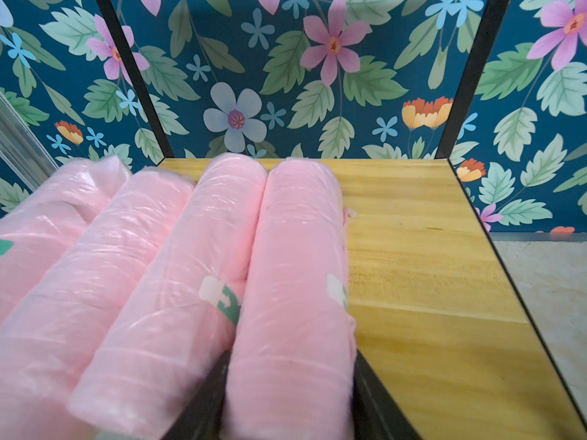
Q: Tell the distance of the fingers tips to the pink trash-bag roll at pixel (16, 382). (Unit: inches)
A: Roughly 3.5 inches.
